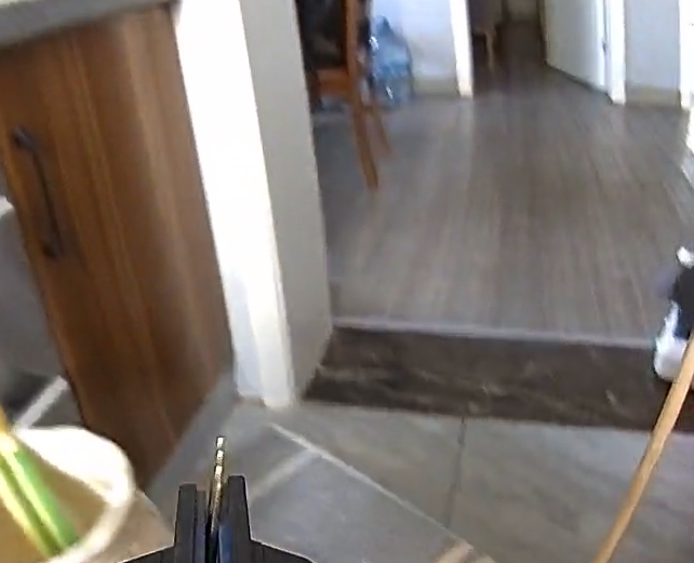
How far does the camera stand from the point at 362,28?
208.5cm

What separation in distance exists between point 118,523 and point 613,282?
1572 mm

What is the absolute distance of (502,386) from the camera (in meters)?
1.246

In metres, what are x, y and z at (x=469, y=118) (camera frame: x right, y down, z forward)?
(0.588, -0.757, 3.019)

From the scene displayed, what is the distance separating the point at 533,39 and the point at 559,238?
3546mm

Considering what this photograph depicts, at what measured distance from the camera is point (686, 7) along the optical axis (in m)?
2.937

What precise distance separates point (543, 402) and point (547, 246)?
681mm

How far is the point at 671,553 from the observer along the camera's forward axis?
84.7cm

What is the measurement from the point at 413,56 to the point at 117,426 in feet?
9.819

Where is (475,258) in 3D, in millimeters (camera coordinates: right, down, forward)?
(337, -62, 1728)

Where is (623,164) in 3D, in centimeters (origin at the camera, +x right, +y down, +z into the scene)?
(106.2, -45.0, 236.1)

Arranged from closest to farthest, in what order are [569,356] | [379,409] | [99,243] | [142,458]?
[99,243] < [142,458] < [379,409] < [569,356]

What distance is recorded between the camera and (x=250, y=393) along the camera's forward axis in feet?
4.068

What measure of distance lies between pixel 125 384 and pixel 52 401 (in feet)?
0.717

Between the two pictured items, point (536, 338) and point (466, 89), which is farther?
point (466, 89)

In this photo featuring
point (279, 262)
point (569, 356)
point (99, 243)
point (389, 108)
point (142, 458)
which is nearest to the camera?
point (99, 243)

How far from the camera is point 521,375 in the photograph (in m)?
1.271

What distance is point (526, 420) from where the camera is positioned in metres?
1.154

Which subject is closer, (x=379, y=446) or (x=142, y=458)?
(x=142, y=458)

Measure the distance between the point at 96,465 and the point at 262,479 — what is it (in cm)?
15.9

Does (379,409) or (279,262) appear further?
(379,409)

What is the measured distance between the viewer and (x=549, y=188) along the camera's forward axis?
2.171 m

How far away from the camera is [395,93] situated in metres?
3.336
